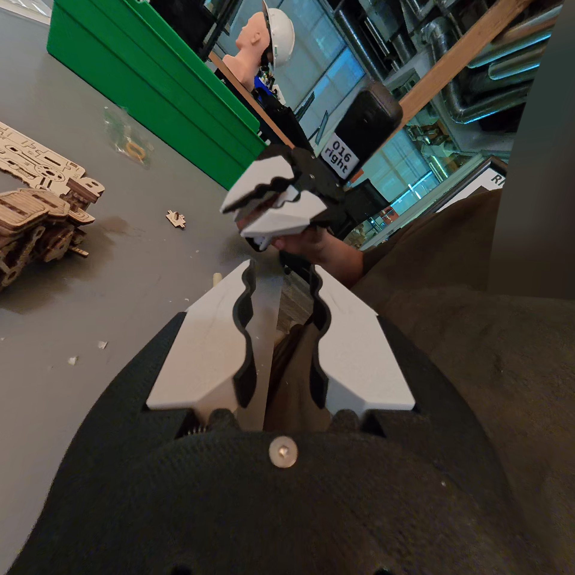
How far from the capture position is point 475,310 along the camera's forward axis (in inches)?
8.01

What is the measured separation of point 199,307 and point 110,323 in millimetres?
89

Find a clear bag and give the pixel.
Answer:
(131, 145)

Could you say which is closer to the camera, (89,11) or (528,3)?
(89,11)

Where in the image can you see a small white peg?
[216, 277]

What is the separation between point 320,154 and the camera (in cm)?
26.8

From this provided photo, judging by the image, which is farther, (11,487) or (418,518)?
(11,487)

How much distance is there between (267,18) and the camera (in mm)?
1208

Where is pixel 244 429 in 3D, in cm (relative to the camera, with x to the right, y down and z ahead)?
(-3.0, 9.9, 16.8)

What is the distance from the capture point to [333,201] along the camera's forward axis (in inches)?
9.69

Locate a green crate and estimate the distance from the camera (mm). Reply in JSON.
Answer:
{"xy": [149, 78], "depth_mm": 305}

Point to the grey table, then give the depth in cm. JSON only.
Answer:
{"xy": [139, 280], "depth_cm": 18.1}

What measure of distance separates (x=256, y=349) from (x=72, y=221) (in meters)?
0.16

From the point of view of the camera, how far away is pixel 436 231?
29.4 centimetres

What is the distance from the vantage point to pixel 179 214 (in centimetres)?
27.3

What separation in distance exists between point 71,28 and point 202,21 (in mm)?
3105

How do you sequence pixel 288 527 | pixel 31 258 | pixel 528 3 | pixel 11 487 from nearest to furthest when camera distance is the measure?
pixel 288 527 → pixel 11 487 → pixel 31 258 → pixel 528 3

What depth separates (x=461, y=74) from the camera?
9.518 feet

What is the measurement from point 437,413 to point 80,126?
0.36 m

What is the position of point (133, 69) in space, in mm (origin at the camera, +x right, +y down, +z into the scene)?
(-190, -269, 297)

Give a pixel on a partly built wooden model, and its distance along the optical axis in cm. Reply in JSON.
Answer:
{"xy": [34, 227], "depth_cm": 10.8}

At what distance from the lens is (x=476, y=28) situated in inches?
77.06
